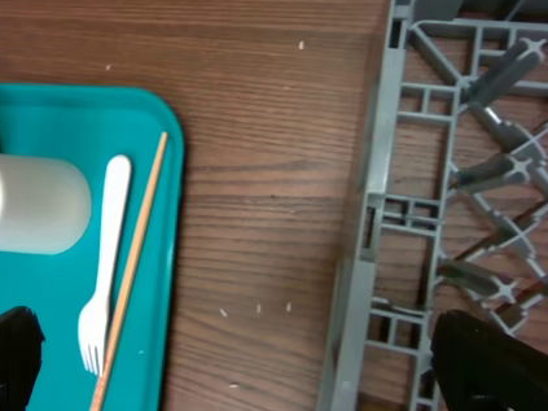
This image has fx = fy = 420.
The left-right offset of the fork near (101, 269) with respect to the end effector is 10 centimetres to the left.
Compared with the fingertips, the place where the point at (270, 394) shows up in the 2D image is lower.
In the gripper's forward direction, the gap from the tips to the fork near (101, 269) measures 18 centimetres.
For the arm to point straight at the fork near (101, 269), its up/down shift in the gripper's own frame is 12 centimetres down.
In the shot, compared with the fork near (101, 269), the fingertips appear lower.
